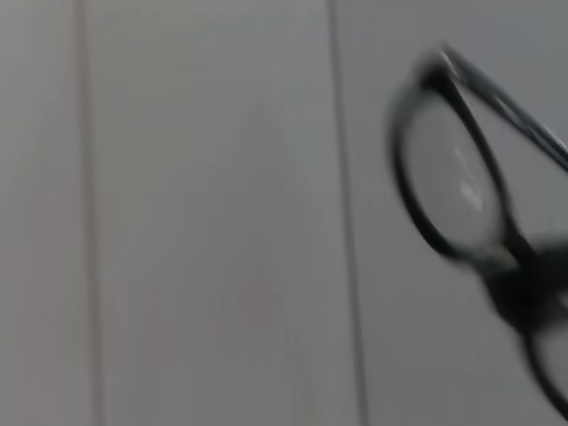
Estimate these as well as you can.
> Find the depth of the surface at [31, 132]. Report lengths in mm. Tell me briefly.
Its depth is about 491 mm.
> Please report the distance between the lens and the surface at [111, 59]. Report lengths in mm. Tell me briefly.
Close to 551 mm.
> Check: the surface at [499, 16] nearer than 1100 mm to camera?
yes
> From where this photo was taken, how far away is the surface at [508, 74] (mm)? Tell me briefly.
Depth: 810 mm.
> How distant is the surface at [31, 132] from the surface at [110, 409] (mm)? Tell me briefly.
175 mm
